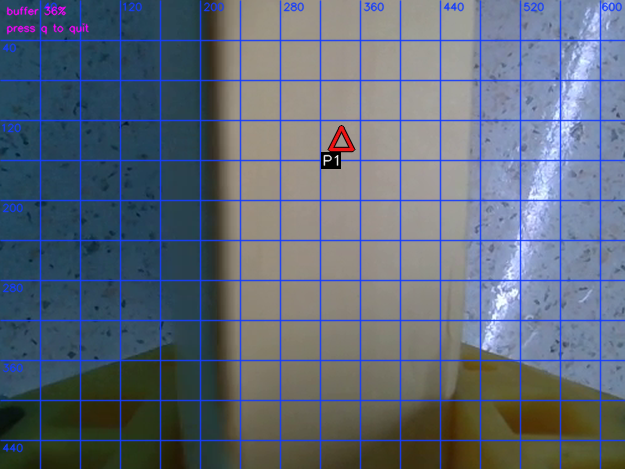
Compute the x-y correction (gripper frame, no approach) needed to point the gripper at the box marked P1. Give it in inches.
0.1 right and 2.1 up
